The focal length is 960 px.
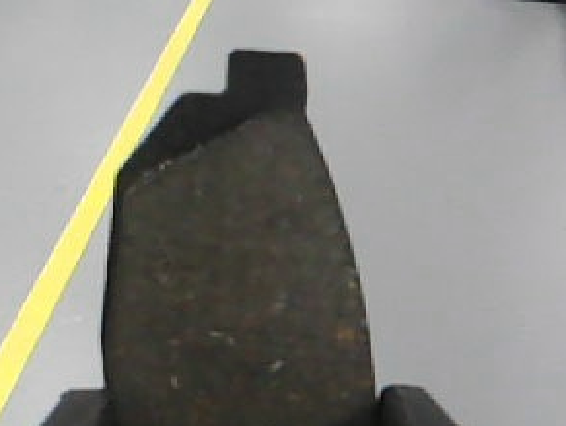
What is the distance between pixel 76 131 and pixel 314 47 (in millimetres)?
683

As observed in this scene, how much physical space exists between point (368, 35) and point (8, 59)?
36.82 inches

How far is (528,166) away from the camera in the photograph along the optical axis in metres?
2.063

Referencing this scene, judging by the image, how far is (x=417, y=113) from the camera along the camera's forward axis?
2229 mm

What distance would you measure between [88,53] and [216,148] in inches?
94.36

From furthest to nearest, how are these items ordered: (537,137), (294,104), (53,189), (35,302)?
(537,137)
(53,189)
(35,302)
(294,104)

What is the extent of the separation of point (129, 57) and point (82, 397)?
237.8 centimetres

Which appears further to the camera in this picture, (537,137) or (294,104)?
(537,137)

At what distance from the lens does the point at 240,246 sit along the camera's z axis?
0.127 m

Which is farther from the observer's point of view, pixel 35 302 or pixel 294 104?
pixel 35 302

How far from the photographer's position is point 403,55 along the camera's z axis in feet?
8.109

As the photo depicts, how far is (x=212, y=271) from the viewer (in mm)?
125

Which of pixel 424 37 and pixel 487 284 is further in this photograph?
pixel 424 37

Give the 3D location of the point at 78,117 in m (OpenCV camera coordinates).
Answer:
(-0.468, -0.218, 2.179)

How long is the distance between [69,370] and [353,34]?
1377 mm

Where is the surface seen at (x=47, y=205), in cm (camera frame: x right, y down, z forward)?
(-47.2, -1.5, 190.6)

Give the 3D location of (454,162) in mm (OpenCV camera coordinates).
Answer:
(364, -107, 2068)

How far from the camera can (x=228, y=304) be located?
0.402 feet

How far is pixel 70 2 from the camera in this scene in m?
2.699

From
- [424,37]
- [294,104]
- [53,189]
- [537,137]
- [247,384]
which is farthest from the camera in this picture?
[424,37]

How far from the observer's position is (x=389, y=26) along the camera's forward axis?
2607 millimetres

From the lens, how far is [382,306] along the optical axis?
1.680 metres

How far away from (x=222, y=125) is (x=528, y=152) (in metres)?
2.043
